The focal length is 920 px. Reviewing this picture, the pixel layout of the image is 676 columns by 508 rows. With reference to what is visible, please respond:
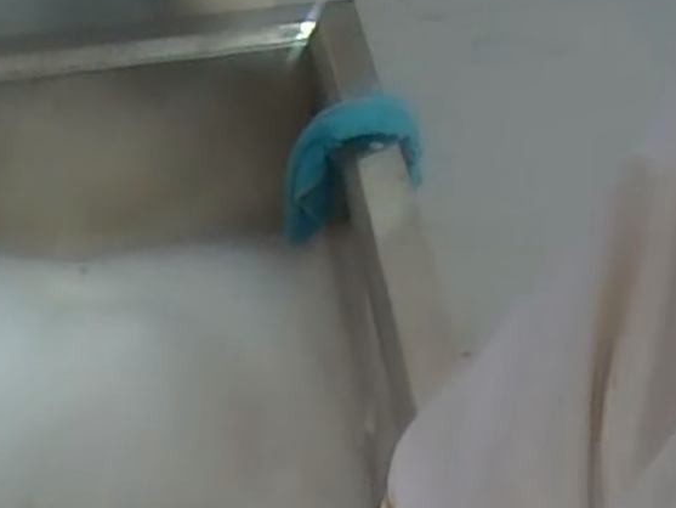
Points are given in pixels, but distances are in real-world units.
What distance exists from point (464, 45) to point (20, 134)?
652mm

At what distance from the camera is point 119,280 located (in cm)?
101.7

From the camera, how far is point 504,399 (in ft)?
1.101

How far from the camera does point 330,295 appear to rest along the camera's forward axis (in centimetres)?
105.2

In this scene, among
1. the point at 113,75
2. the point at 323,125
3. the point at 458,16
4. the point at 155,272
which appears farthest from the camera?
the point at 458,16

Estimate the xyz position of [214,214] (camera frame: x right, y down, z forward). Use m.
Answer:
(-0.151, -0.048, 1.125)

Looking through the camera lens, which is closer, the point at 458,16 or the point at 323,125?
the point at 323,125

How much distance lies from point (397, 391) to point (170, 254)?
433mm

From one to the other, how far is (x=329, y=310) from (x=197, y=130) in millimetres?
247

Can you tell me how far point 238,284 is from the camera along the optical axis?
1.043 m

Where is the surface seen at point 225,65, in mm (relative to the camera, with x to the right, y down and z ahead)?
(-113, -188, 928)

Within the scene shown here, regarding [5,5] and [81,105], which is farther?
[5,5]

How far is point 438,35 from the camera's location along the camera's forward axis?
1290mm

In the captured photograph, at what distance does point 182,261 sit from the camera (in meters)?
1.041

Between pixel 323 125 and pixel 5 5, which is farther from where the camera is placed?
pixel 5 5

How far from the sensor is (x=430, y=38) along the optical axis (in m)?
1.288

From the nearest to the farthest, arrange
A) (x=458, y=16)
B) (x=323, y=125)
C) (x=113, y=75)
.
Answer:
(x=323, y=125) < (x=113, y=75) < (x=458, y=16)

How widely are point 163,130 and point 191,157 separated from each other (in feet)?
0.185

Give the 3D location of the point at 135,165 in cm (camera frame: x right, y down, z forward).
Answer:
(-22.8, -9.8, 103.9)

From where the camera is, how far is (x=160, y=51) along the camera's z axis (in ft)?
2.970

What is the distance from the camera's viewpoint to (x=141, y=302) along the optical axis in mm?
1018

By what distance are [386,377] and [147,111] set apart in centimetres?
43.8

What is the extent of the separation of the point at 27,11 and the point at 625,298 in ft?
4.176
